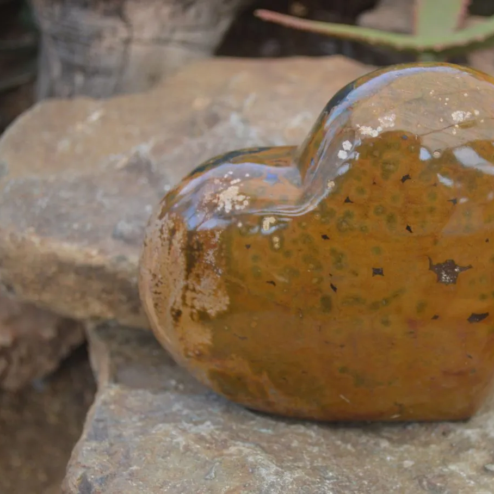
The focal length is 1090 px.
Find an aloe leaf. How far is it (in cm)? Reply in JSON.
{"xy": [340, 30], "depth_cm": 48.2}
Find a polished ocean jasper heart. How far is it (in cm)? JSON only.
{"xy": [365, 253], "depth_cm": 33.2}
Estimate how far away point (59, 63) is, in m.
0.546
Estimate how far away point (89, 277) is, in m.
0.400
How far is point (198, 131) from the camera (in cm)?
45.5
